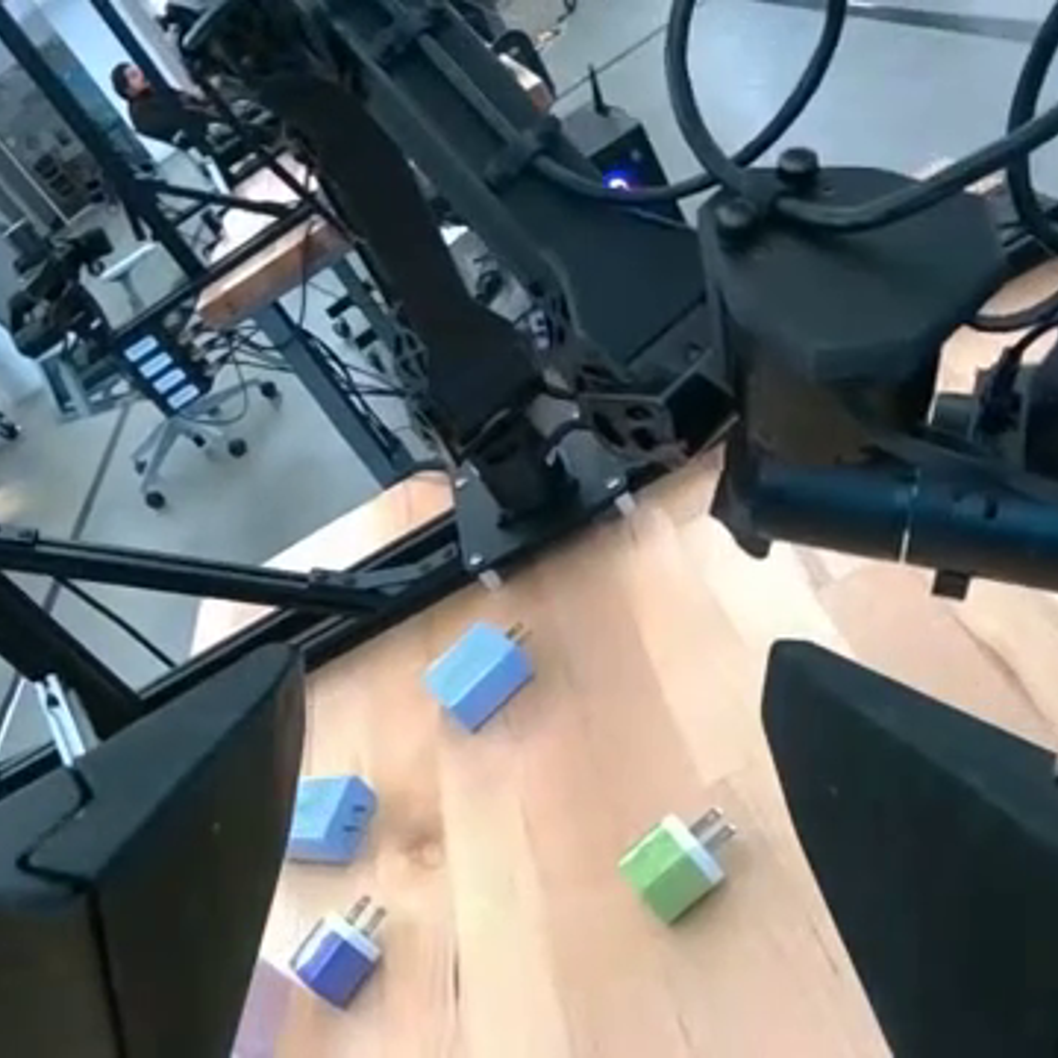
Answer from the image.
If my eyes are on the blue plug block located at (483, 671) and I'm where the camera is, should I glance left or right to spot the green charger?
Right
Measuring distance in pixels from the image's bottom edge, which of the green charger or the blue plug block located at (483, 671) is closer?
The green charger
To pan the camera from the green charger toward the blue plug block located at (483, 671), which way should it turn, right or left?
Left
